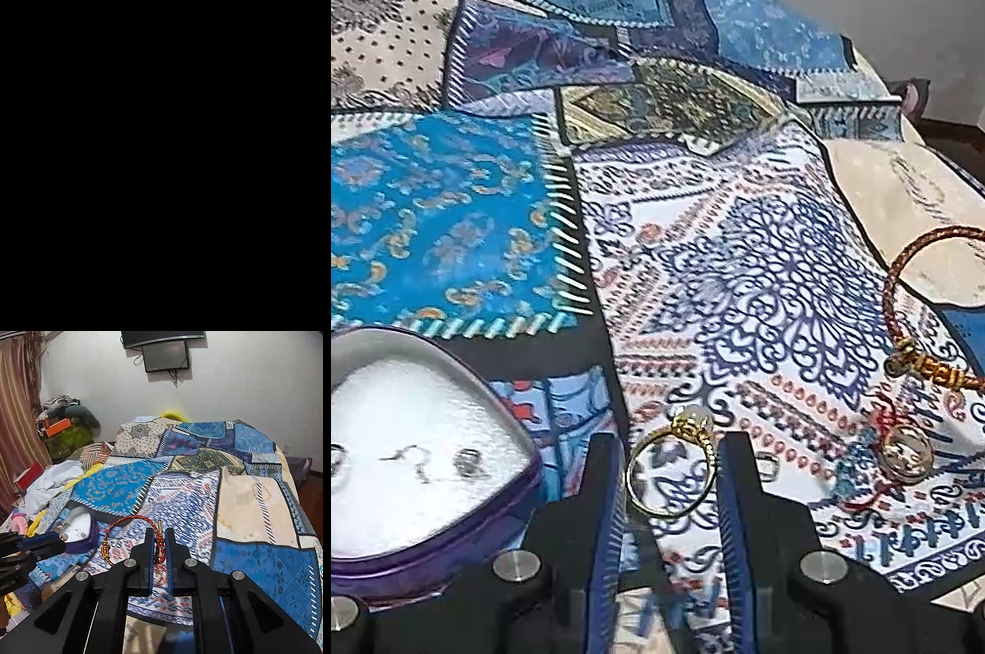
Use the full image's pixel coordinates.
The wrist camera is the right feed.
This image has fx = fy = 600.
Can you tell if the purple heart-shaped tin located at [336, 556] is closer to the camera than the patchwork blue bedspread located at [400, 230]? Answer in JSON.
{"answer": true}

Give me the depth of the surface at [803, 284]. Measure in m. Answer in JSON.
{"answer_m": 0.263}

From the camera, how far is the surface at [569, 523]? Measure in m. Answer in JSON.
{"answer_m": 0.093}

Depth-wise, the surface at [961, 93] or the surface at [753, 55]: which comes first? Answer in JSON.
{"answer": "surface at [753, 55]"}

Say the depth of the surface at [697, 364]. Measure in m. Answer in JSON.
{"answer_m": 0.230}

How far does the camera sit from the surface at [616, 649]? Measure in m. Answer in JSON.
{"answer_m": 0.150}

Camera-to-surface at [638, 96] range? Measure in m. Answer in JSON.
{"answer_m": 0.490}

